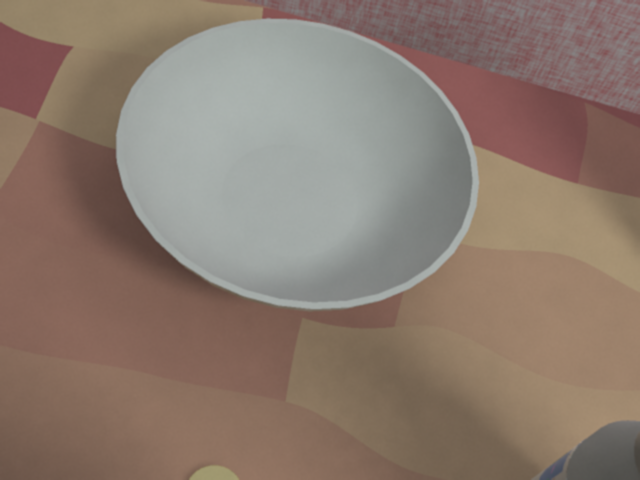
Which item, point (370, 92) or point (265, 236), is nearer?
point (265, 236)

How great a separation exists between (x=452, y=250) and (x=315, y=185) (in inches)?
3.46

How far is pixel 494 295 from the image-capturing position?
1.299 ft

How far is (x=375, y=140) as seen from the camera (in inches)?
16.54

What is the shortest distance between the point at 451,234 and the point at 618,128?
172mm

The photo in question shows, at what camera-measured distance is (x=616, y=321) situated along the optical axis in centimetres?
40.0

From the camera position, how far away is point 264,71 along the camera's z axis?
418mm

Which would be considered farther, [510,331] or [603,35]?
[603,35]

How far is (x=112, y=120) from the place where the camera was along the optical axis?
412mm

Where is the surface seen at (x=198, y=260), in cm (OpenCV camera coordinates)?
(-5.3, 0.9, 35.2)

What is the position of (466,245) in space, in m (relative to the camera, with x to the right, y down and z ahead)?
(0.074, 0.003, 0.409)

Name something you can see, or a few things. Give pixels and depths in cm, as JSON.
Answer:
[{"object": "bowl", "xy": [297, 164], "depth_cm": 41.3}]

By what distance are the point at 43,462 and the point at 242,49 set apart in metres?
0.216

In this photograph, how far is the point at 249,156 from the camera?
1.346ft

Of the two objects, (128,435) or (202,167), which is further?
(202,167)

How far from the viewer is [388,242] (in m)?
0.390

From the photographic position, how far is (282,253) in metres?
0.383

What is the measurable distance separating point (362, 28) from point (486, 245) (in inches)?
11.85
